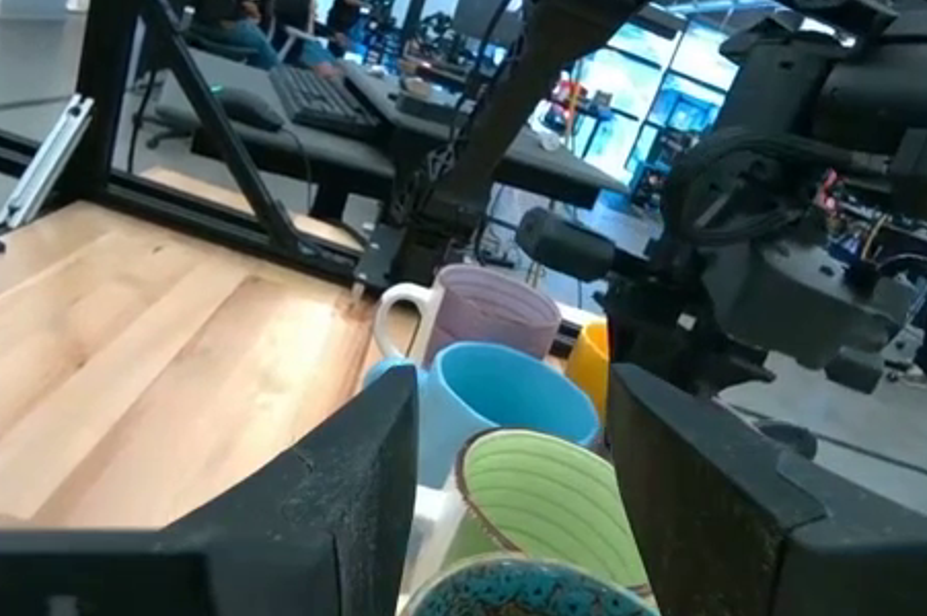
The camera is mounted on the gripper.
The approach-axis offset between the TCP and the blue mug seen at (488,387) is 8.9 in.
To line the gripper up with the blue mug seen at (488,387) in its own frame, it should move 0.2 in right and 5.2 in down.
